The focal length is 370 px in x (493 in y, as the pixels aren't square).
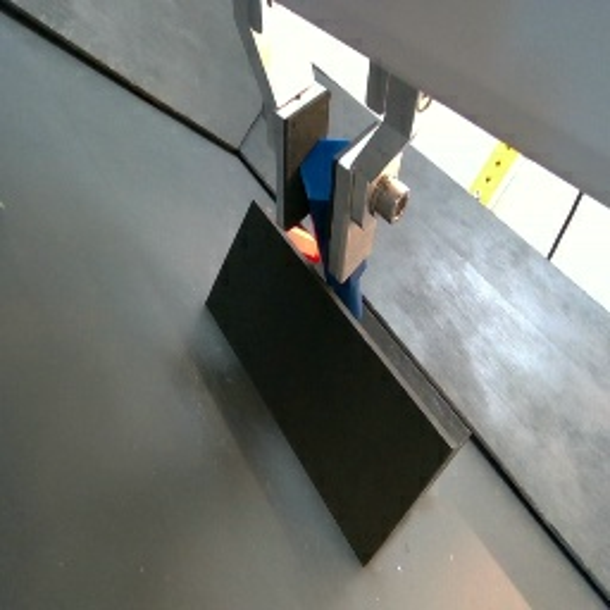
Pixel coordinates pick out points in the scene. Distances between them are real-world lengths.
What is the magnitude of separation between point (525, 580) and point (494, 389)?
154mm

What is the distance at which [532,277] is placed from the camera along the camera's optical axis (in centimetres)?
40.6

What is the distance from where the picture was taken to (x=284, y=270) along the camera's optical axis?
16.7 centimetres

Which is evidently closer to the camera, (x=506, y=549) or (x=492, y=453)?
(x=506, y=549)

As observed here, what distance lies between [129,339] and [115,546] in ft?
0.213

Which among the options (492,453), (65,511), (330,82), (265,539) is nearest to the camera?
(65,511)

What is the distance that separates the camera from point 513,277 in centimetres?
40.6

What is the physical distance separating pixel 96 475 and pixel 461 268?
0.399 meters

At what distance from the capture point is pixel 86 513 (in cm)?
9.0

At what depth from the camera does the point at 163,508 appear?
104 mm

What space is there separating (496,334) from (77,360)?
0.372m

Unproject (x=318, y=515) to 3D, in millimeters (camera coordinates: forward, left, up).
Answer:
(143, -8, -60)

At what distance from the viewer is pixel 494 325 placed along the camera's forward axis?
1.244 ft

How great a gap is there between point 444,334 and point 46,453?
353 mm

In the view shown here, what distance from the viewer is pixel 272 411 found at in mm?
167

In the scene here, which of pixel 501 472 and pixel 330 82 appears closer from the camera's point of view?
pixel 501 472

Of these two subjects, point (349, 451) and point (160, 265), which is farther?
point (160, 265)

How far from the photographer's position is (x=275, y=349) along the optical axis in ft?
0.552

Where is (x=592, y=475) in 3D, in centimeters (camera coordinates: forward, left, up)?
(31.0, -24.7, -10.5)

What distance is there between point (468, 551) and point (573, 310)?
28.7 cm

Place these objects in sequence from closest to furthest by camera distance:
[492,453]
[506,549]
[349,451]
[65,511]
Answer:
1. [65,511]
2. [349,451]
3. [506,549]
4. [492,453]

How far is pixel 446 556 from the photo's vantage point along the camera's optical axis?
0.179 meters

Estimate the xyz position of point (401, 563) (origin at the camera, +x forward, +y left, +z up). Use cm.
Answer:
(15.5, -4.3, -8.0)
